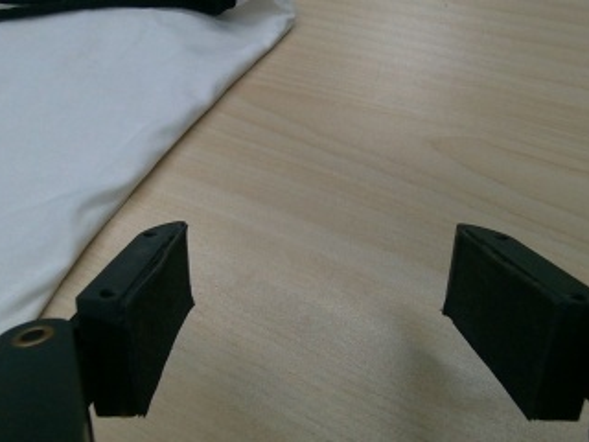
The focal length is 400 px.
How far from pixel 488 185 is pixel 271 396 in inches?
4.20

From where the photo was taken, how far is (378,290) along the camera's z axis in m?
0.130

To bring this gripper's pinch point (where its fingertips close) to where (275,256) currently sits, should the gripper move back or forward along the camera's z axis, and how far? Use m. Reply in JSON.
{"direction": "forward", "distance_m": 0.025}

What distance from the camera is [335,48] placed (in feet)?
0.629

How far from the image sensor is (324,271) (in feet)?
0.440

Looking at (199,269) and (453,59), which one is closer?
(199,269)

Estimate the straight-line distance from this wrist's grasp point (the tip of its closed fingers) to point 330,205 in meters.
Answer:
0.038

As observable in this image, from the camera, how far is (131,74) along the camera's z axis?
0.185 metres

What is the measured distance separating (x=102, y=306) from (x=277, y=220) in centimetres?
8.7

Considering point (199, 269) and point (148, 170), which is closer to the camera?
point (199, 269)

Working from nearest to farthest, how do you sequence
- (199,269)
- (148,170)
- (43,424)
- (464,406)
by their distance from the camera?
(43,424) → (464,406) → (199,269) → (148,170)

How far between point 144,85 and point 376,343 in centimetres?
14.8

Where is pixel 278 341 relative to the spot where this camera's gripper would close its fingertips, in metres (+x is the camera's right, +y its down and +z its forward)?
(-0.010, 0.031, 0.010)

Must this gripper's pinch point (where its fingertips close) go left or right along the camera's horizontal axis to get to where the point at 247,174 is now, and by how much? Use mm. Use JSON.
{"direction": "left", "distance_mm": 23}

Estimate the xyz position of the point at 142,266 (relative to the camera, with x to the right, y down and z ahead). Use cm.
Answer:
(-2.8, 0.8, 7.3)

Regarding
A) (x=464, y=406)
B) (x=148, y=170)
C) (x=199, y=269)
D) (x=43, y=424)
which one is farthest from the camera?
(x=148, y=170)

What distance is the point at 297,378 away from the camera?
0.385 feet

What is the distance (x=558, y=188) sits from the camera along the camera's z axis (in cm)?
14.8

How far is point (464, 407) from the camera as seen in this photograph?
112mm

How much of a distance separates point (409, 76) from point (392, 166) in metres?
0.052

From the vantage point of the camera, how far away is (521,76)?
0.582 feet

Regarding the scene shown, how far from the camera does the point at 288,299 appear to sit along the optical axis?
0.426 feet

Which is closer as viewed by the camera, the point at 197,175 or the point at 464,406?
the point at 464,406

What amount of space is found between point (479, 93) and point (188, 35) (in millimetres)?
140

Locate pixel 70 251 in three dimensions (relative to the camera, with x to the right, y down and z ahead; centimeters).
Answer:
(-7.9, 1.1, 13.7)

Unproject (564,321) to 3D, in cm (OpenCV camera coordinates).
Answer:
(4.3, 1.6, 6.4)
